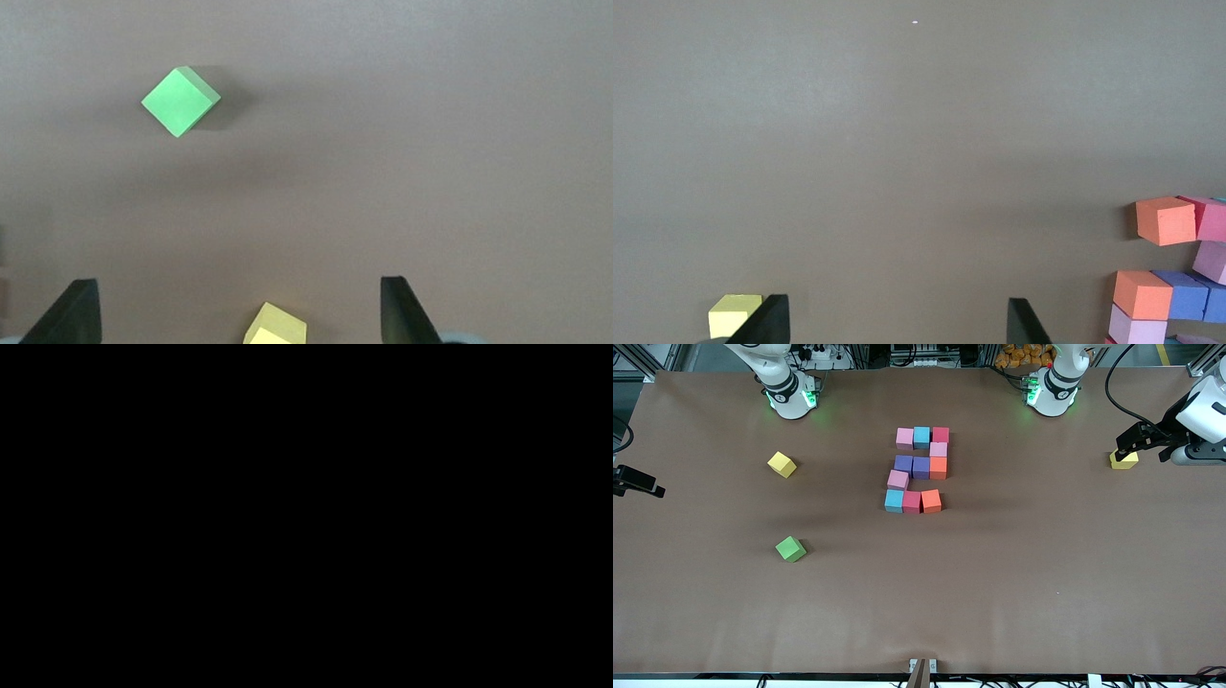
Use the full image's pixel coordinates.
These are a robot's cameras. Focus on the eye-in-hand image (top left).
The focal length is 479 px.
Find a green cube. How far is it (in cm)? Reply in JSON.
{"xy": [182, 101], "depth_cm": 54.2}
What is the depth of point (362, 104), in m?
0.59
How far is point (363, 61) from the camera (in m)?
0.58
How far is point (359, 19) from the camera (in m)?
0.57
